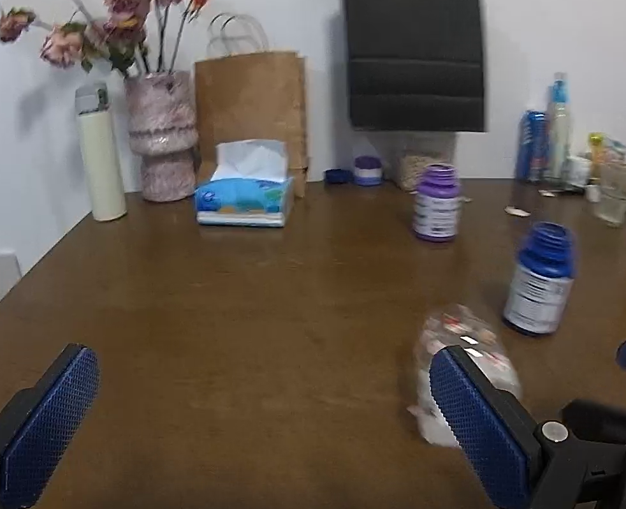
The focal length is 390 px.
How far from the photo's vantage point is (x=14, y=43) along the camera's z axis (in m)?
0.581

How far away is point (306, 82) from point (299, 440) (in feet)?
2.134

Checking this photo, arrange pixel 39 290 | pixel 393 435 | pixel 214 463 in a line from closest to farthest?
1. pixel 214 463
2. pixel 393 435
3. pixel 39 290

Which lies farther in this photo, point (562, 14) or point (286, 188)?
point (562, 14)

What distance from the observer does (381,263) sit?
0.475 m

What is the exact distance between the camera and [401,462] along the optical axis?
0.228 meters

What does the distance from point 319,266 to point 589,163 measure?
2.582 feet

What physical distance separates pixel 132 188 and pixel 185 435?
0.634m

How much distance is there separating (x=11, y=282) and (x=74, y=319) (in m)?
0.739

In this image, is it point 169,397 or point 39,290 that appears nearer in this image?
point 169,397

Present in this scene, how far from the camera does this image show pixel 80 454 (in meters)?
0.212

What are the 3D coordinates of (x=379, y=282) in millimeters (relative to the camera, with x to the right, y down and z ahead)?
(75, 31, 435)

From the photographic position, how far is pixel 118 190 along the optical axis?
0.598 metres

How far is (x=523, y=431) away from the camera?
0.072m

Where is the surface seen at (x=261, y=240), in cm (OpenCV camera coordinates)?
(-7.1, -2.0, 53.3)

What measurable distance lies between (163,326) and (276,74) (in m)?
0.482

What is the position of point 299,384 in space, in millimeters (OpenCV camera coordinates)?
(-8, 101, 296)

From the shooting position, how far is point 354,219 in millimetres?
604

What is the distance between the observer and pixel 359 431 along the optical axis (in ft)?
0.833

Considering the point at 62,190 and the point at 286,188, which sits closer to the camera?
the point at 286,188

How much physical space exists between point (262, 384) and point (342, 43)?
646 millimetres

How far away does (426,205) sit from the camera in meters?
0.509

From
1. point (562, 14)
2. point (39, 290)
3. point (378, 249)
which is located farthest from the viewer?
point (562, 14)
